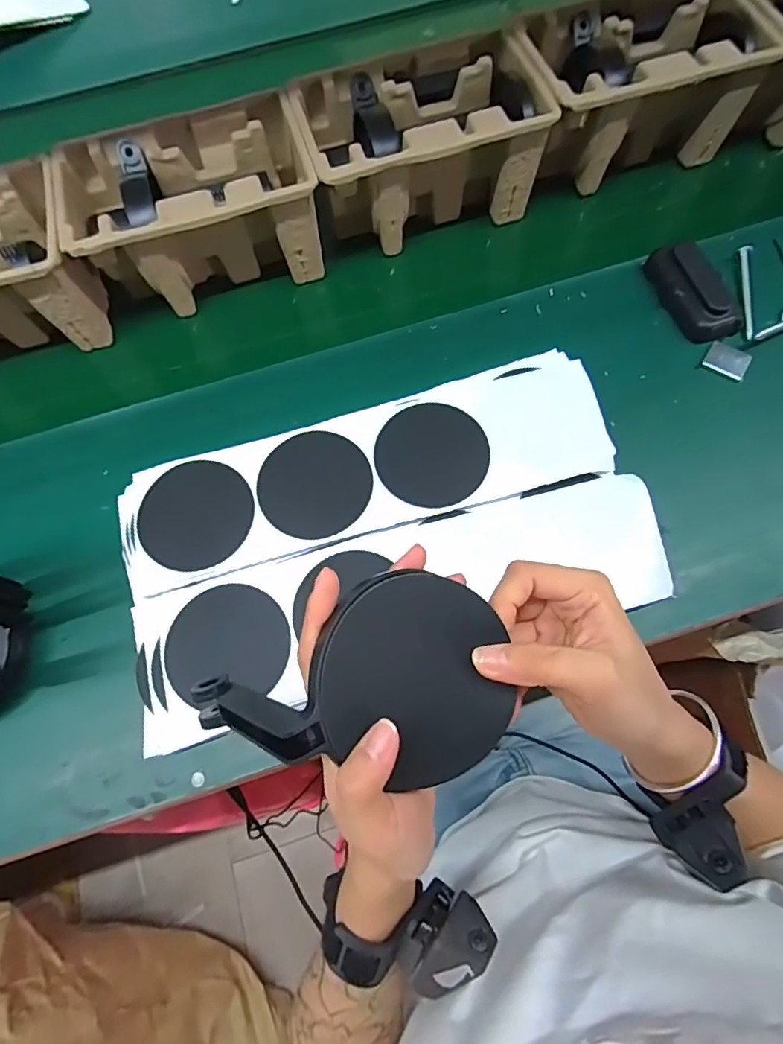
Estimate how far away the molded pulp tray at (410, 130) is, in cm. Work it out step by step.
Edge pixels: (317, 179), (561, 111)
Actual size: about 25.8 cm
Size in pixels = sqrt((561 - 317)^2 + (179 - 111)^2) = 253 px
Focal length: about 510 px
Depth = focal length * actual size / size in pixels = 510 * 25.8 / 253 = 52.0 cm
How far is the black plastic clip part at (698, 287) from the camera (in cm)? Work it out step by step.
Edge pixels: (664, 247), (722, 339)
Actual size: about 10.4 cm
Size in pixels = sqrt((722 - 664)^2 + (339 - 247)^2) = 109 px
Depth = focal length * actual size / size in pixels = 510 * 10.4 / 109 = 48.7 cm
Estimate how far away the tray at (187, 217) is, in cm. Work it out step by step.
Edge pixels: (60, 245), (318, 181)
Actual size: about 26.1 cm
Size in pixels = sqrt((318 - 60)^2 + (245 - 181)^2) = 266 px
Depth = focal length * actual size / size in pixels = 510 * 26.1 / 266 = 50.0 cm
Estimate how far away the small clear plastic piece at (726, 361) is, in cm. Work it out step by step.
Edge pixels: (707, 351), (747, 370)
Actual size: about 4.1 cm
Size in pixels = sqrt((747 - 707)^2 + (370 - 351)^2) = 44 px
Depth = focal length * actual size / size in pixels = 510 * 4.1 / 44 = 47.5 cm
